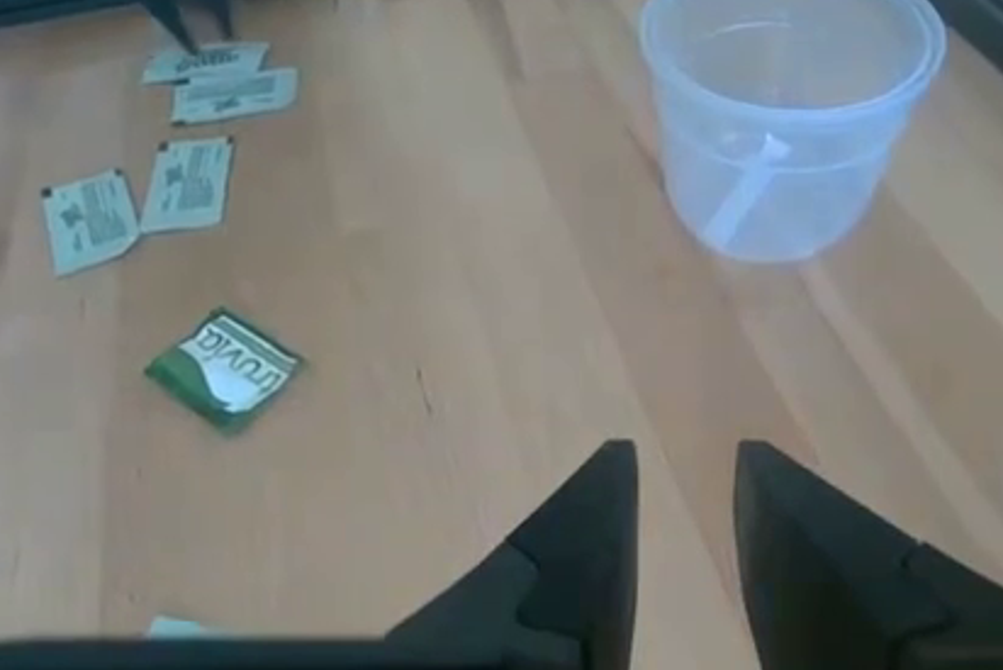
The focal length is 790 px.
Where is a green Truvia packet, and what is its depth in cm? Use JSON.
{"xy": [225, 369], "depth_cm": 29.9}
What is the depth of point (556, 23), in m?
0.441
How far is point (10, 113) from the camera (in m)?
0.409
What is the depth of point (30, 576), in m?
0.254
